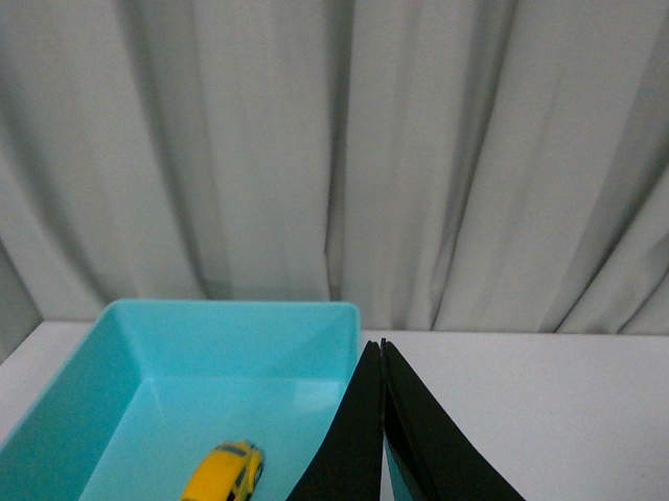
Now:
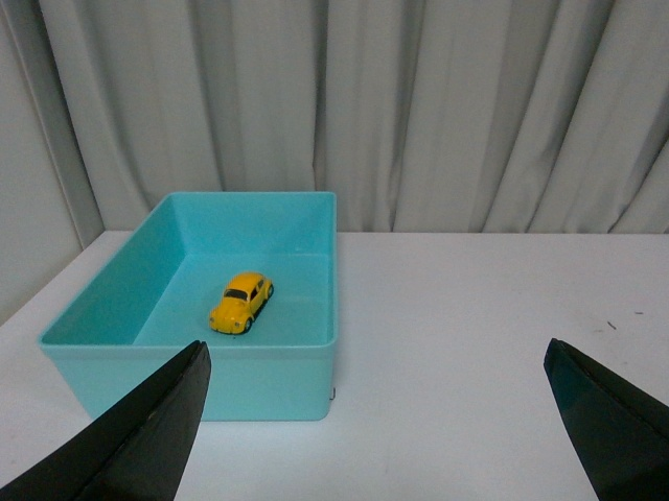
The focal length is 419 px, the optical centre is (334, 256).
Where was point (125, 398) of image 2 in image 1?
on the gripper
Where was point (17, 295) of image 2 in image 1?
[23, 324]
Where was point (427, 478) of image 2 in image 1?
out of view
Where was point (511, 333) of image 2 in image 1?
[525, 369]
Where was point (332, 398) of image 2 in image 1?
hidden
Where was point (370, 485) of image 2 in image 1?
out of view
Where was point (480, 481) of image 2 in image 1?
out of view
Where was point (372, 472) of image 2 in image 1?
out of view
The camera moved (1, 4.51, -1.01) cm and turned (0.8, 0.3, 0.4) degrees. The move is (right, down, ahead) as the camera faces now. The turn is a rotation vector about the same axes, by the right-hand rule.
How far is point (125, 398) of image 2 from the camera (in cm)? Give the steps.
Same point in image 1: it moves with the camera, so can't triangulate
Depth by eye ~ 7.8 cm
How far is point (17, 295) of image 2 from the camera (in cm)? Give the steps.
Same point in image 1: (23, 324)
Lens distortion: small
Corrected for the turn = (23, 324) rotated by (-0.8, -0.3, -0.4) degrees = (19, 332)
Disparity in y = 332 - 295 = 37 px
Pixels from centre = 332 - 256 = 76 px
Depth = (focal length * move down - pixels from centre * move ahead) / disparity = (419 * 4.51 - 76 * (-1.01)) / 37 = (1889.69 - (-76.76)) / 37 = 1966.45 / 37 = 53.1 cm
